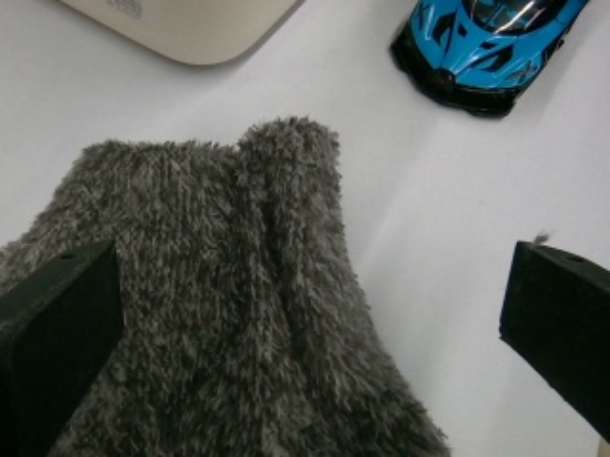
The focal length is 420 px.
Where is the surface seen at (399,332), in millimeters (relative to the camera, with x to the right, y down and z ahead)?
(36, 40, 161)

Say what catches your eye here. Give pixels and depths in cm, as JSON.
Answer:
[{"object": "grey fuzzy cloth", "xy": [233, 315], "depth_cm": 12.5}]

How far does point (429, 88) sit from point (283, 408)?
0.539ft

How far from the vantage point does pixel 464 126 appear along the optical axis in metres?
0.204

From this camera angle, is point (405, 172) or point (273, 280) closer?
point (273, 280)

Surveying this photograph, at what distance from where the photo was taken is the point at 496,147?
0.662 ft

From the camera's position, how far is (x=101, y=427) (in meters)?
0.109

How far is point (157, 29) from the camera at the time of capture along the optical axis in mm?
206

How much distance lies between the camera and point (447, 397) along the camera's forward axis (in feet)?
0.504

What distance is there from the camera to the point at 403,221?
0.180 m

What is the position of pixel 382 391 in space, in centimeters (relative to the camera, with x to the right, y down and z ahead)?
(2.1, 4.4, 11.3)

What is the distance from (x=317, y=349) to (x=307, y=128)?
66 millimetres

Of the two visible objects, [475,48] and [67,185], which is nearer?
[67,185]

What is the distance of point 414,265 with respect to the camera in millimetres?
173

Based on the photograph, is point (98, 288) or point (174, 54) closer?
point (98, 288)

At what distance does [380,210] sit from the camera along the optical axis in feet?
0.594

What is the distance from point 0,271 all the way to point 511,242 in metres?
0.193
